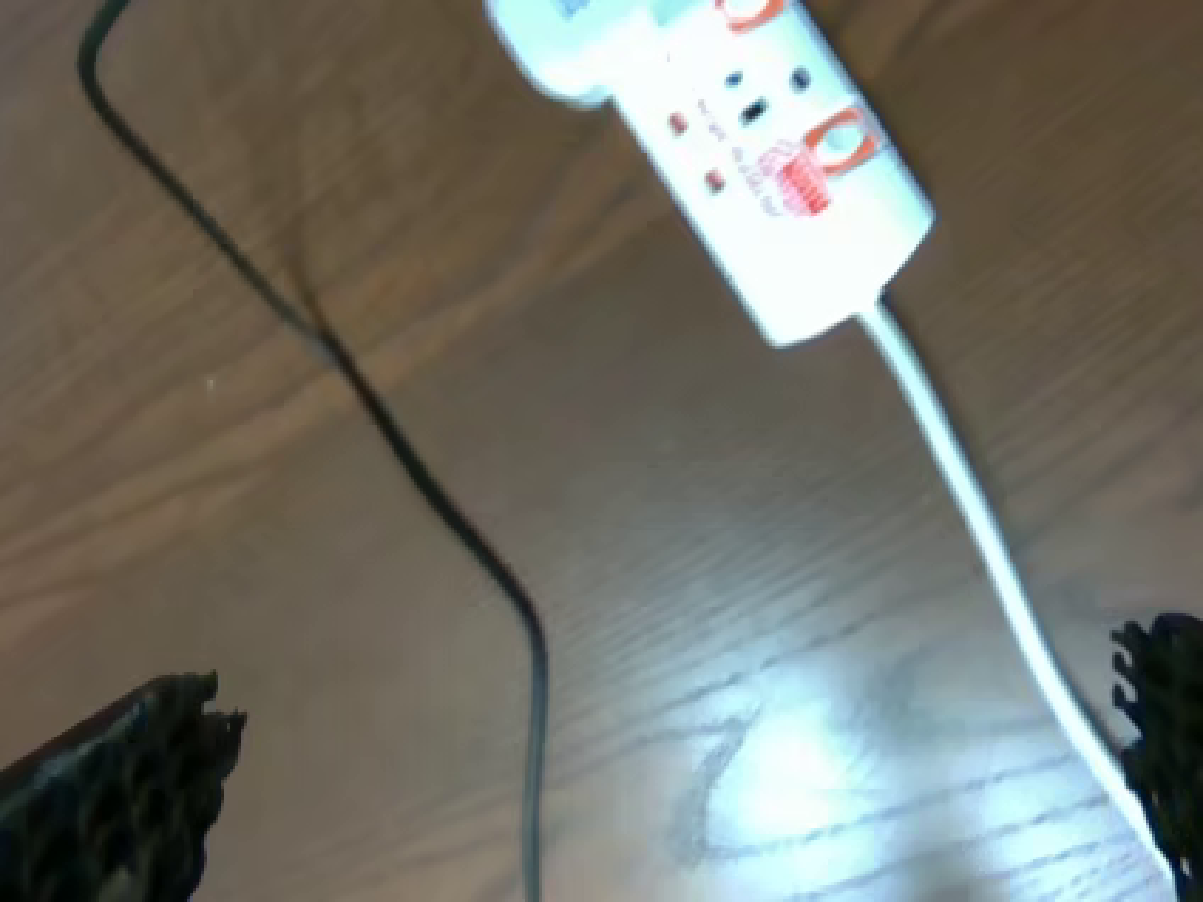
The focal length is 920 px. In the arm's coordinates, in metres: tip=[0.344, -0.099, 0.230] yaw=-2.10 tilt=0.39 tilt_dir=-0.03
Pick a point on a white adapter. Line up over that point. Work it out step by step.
White adapter: at (651, 21)
Where the gripper would land: (773, 428)
Error right in the picture ~ -0.035 m
Error up in the picture ~ 0.128 m
Picture right, in the arm's axes = (cos(yaw), sin(yaw)) = (cos(-2.10), sin(-2.10)) = (-0.505, -0.863)
Picture up, in the arm's axes = (-sin(yaw), cos(yaw)) = (0.863, -0.505)
Move = error right * picture right + error up * picture up = -0.035 * (-0.505, -0.863) + 0.128 * (0.863, -0.505) = (0.128, -0.034) m
Goal = tip + move = (0.344, -0.099) + (0.128, -0.034) = (0.472, -0.133) m
Length of the move = sqrt(0.128**2 + (-0.034)**2) = 0.132 m
Lined up already (within 0.02 m)? 0.132 >= 0.02, so no
